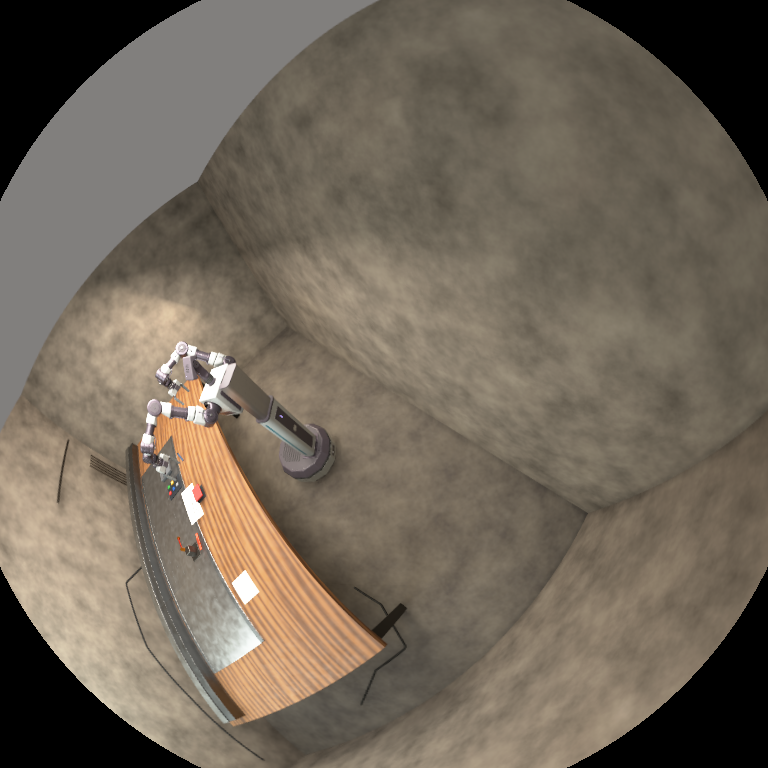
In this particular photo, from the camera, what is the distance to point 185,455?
1.67m

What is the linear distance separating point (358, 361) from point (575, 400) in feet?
6.68

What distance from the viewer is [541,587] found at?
1194 millimetres

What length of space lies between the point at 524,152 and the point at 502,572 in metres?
2.24

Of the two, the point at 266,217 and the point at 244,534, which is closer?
the point at 244,534

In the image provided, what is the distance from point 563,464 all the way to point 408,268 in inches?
56.36

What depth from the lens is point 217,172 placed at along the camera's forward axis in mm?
1368

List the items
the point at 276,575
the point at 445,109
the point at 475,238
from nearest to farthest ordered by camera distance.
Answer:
the point at 445,109, the point at 475,238, the point at 276,575

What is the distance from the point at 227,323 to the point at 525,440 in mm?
3653

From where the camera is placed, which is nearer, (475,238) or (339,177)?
(475,238)

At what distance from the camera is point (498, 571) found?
4.537 feet

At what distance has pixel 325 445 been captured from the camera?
84.21 inches

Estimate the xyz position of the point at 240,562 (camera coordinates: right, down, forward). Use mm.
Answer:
(-837, 1041, 1075)

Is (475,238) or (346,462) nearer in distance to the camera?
(475,238)

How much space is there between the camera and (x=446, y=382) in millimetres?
1620

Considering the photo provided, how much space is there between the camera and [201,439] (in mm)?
1714

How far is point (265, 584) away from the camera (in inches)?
38.62

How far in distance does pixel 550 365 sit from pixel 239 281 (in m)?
3.54

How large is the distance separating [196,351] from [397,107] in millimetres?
1705

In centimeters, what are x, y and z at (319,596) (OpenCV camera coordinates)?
(-31.2, 102.8, 91.3)

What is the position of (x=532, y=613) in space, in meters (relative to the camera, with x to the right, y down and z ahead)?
(0.997, 1.540, 1.013)

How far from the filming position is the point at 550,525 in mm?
1450

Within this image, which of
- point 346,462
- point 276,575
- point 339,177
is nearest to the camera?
point 339,177
